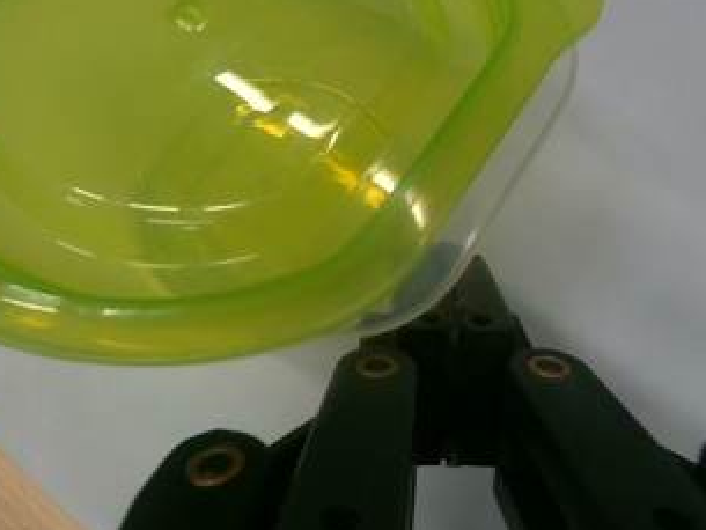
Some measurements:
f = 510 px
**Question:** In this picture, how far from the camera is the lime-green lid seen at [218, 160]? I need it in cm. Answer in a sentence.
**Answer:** The camera is separated from the lime-green lid seen at [218, 160] by 12.6 cm.

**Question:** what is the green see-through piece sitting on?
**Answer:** it's on top of a clear plastic container.

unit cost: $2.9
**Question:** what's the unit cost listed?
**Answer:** the unit cost is $2.9.

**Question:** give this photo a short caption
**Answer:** a robot gripper reaches the edge of a clear plastic container with a translucent green lid.

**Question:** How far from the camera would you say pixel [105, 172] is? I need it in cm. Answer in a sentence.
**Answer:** The estimated depth of pixel [105, 172] from the camera is 12.9 cm.

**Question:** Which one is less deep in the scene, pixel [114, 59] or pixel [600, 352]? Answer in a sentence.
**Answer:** Weighing pixel [114, 59] against pixel [600, 352] for camera distance, the nearer is pixel [600, 352].

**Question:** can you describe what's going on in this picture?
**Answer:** a black gripper with brass-coloured rings at its joints is at the edge of a clear plastic container with a see-through green lid. they're over a plain pale grey surface, and a bit of light wood-look material shows in the bottom left corner. bright reflections shine on the plastic.

